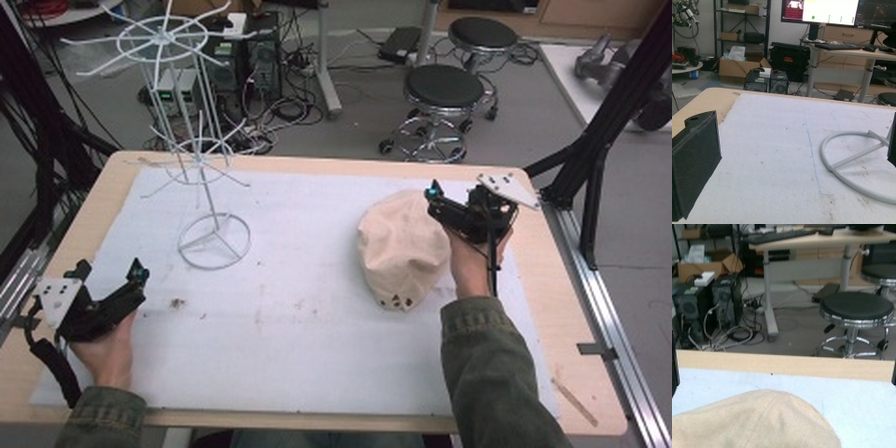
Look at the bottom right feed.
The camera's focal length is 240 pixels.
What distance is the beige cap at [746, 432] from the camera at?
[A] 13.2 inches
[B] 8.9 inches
B
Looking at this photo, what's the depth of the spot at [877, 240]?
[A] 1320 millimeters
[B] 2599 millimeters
A
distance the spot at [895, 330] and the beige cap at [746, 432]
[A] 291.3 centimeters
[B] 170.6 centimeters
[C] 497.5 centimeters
B
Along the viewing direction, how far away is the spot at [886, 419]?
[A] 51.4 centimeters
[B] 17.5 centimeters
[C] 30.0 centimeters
C
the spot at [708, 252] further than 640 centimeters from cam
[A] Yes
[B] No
B
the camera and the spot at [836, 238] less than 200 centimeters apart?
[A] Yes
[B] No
A
